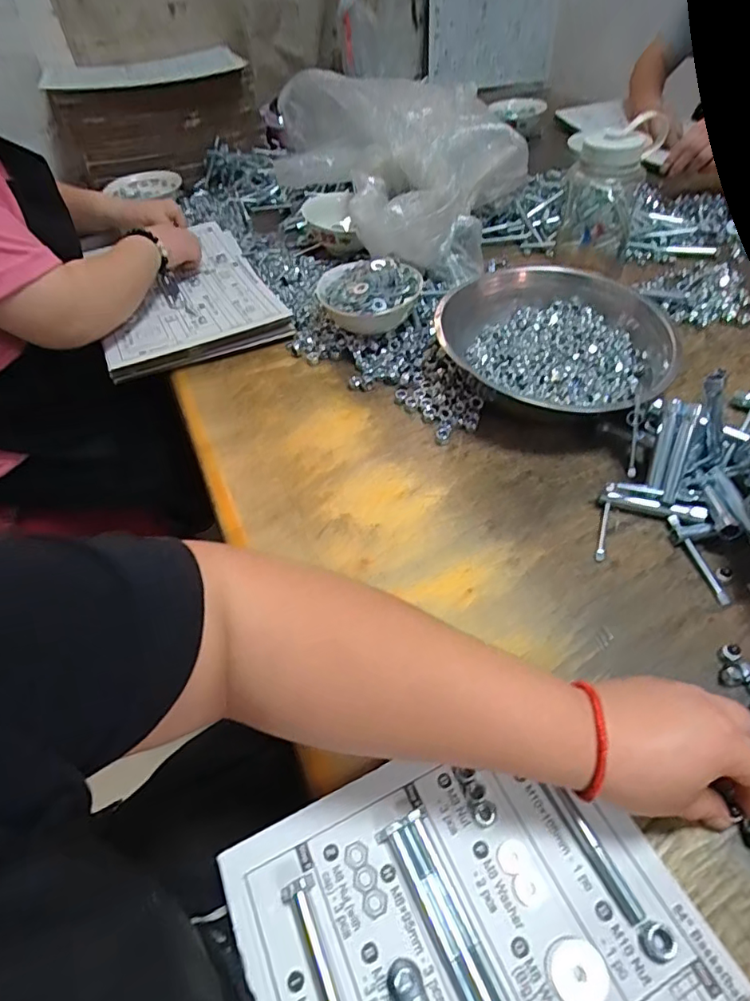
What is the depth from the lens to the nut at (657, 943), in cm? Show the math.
Opposite edges: (658, 923), (658, 964)
Real span across the line of sight ≈ 2.2 cm
Span in pixels = 964 − 923 = 41 px
Focal length ≈ 540 px
Depth = focal length × real span / span in pixels = 540 × 2.2 / 41 = 29.0 cm
